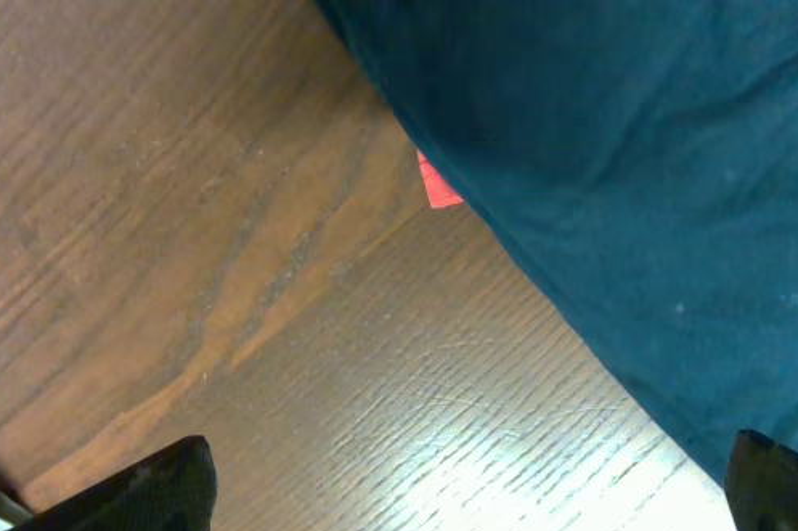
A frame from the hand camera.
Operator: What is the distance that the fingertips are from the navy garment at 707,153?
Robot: 16.7 cm
